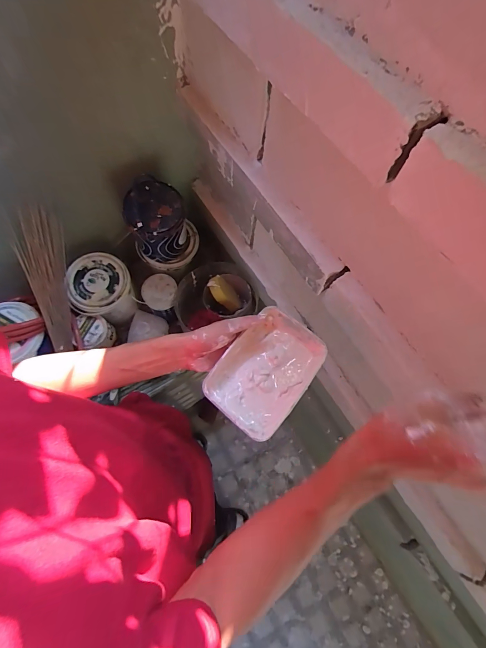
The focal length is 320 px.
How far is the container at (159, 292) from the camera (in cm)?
96.7
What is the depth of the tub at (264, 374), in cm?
45.3
